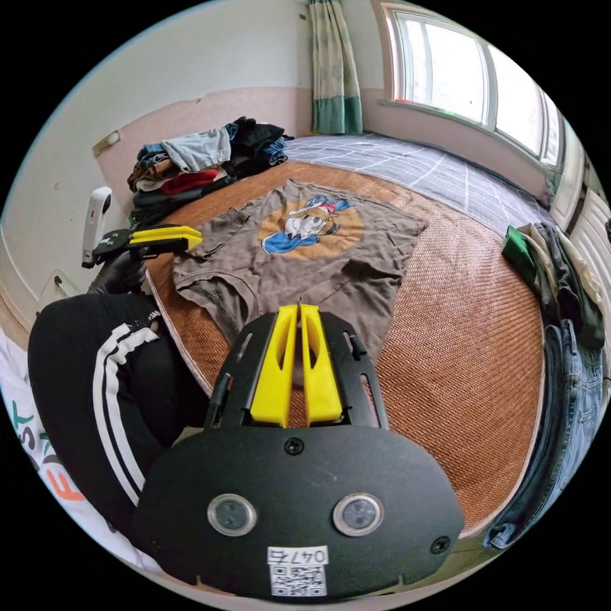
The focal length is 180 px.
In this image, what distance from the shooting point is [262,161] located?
2.091 feet

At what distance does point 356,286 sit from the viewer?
0.927 ft

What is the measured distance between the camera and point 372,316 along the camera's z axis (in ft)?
0.823

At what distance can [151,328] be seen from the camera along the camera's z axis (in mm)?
269

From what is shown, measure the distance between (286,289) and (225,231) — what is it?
0.862 ft

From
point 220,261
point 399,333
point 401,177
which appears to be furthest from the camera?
point 401,177

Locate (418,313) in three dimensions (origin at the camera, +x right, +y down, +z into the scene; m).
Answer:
(0.182, 0.001, 0.255)

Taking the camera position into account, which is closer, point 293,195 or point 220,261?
point 220,261

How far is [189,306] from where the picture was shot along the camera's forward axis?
0.972 ft

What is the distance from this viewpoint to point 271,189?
52.8 centimetres

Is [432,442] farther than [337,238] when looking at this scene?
No

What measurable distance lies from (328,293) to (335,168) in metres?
0.684

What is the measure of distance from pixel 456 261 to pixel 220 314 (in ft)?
1.634

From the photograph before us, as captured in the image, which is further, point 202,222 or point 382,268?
point 202,222

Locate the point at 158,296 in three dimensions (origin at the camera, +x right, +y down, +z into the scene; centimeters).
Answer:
(-33.9, -3.8, 32.8)

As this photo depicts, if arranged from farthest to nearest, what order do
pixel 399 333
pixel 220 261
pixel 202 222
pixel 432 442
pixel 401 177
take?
1. pixel 401 177
2. pixel 202 222
3. pixel 220 261
4. pixel 399 333
5. pixel 432 442

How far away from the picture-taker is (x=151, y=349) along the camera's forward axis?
0.820 ft

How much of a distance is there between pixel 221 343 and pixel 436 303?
36.5cm

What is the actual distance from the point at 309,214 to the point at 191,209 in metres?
0.482

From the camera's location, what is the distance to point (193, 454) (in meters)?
0.039

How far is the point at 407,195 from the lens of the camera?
0.480 metres

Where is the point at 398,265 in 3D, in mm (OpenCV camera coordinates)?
(172, -88, 301)

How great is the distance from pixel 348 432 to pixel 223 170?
36.26 inches
